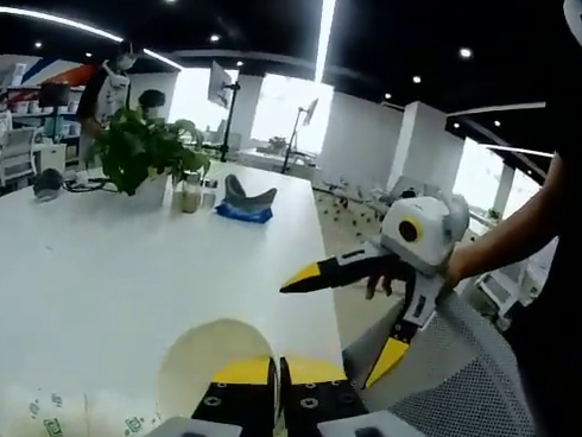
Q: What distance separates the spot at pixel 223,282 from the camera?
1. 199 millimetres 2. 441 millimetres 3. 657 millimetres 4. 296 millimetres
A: 2
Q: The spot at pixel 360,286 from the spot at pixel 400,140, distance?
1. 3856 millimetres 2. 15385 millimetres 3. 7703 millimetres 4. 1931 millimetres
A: 1
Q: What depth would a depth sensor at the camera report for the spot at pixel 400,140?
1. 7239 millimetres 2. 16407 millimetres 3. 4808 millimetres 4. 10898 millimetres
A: 3
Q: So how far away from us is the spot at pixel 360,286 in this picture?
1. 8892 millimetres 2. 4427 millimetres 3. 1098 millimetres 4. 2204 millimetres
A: 4
